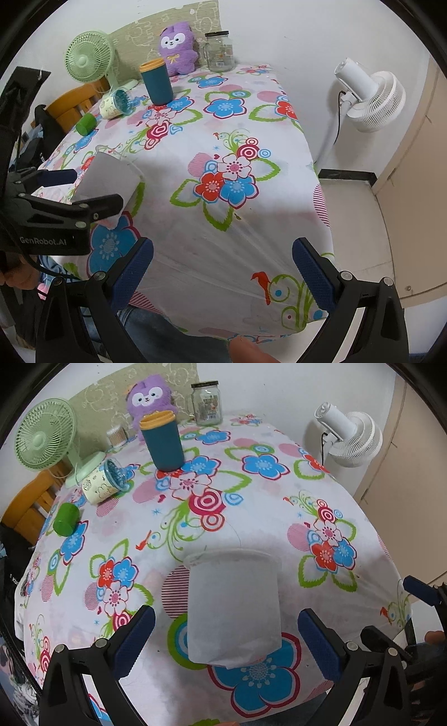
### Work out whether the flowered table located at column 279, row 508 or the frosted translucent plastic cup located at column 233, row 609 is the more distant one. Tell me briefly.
I think the flowered table.

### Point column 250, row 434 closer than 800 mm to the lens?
yes

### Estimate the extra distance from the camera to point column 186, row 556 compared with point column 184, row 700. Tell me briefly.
My estimate is 71 mm.

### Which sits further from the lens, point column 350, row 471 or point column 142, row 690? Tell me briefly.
I think point column 350, row 471.

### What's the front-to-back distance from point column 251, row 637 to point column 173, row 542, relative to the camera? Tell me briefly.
My estimate is 103 mm.

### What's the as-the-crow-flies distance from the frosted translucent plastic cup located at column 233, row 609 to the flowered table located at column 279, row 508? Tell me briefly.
Around 160 mm.

